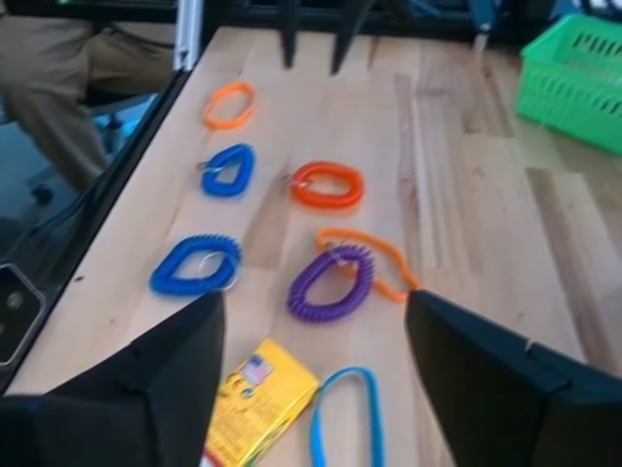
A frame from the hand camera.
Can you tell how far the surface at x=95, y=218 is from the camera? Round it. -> 30 centimetres.
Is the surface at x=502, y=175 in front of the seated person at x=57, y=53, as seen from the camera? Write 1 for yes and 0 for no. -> 1
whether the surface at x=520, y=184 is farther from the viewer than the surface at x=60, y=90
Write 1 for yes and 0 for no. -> 0
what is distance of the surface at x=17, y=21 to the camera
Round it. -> 85 centimetres.
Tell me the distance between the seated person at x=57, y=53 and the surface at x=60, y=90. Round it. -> 8 centimetres.
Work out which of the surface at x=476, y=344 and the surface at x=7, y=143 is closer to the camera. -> The surface at x=476, y=344.
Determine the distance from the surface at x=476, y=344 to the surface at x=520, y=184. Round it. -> 30 centimetres.
